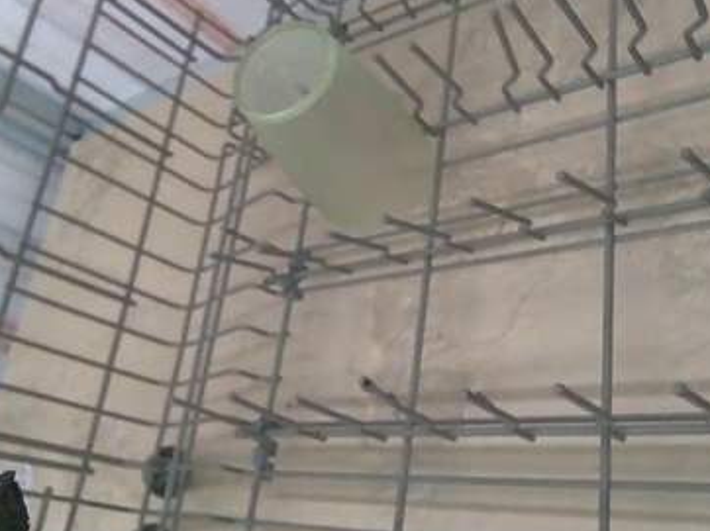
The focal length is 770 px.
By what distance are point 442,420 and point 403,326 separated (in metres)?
0.071

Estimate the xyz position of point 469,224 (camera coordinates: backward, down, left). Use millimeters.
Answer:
(-474, -25, -71)

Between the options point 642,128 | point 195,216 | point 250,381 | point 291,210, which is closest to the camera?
point 642,128

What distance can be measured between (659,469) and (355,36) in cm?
39.6

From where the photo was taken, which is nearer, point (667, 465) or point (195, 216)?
point (667, 465)

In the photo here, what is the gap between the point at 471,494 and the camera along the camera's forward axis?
1.325 feet

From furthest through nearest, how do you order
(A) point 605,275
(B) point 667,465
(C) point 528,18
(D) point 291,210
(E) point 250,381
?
(D) point 291,210 → (E) point 250,381 → (C) point 528,18 → (A) point 605,275 → (B) point 667,465

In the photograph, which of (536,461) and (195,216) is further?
(195,216)

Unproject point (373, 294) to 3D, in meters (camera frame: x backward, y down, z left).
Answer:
(-0.505, 0.019, -0.013)

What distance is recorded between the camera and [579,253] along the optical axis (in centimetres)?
41.6

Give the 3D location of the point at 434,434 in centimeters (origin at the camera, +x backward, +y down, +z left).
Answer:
(-42.2, 9.2, -4.4)

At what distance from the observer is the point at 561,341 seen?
403 millimetres

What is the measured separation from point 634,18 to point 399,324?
23.1 cm

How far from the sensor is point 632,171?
0.413 metres

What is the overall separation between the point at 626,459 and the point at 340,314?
219mm

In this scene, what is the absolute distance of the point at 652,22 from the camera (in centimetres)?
44.2

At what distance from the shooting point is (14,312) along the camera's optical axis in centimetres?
86.9

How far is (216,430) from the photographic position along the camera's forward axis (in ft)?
1.806

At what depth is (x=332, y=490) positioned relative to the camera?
1.525 feet

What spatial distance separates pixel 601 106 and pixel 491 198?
84 millimetres

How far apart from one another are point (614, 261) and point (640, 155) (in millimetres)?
62

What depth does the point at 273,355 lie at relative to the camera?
1.784 feet

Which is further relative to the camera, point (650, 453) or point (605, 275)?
point (605, 275)
